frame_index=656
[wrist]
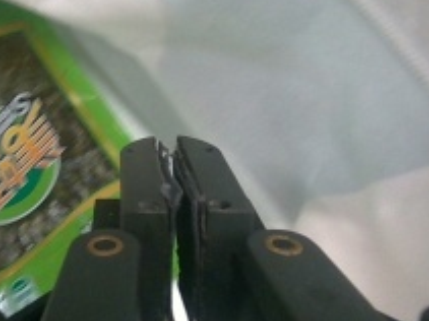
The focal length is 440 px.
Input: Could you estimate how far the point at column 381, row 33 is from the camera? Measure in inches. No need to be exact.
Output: The depth is 5in.
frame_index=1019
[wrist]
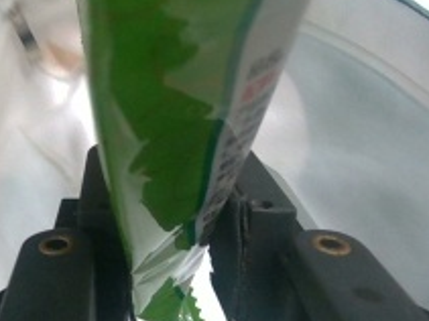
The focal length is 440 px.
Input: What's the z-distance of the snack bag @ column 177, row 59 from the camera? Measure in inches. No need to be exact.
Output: The snack bag @ column 177, row 59 sits about 2in away.
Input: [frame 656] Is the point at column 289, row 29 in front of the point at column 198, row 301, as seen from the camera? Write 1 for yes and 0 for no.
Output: 0
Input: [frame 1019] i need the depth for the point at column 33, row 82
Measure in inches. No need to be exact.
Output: About 10in.
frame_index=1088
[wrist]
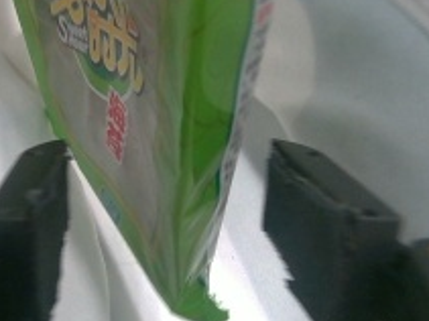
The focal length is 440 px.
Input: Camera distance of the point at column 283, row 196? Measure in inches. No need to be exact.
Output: I'd estimate 4in.
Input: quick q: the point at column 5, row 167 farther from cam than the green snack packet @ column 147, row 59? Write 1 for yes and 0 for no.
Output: 1
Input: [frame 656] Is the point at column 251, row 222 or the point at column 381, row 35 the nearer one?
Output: It looks like the point at column 251, row 222 is nearer.
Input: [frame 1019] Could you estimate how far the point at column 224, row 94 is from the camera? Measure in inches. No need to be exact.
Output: Approximately 2in.
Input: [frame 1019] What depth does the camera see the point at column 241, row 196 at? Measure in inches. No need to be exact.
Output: Close to 3in.
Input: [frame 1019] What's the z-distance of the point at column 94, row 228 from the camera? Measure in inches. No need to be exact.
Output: Depth: 3in.
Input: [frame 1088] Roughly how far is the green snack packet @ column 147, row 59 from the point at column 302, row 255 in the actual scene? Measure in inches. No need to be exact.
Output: Somewhere around 2in.
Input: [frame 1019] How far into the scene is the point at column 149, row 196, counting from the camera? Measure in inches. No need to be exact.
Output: 3in or so.
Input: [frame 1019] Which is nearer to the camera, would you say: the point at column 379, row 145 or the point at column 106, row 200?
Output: It's the point at column 106, row 200.
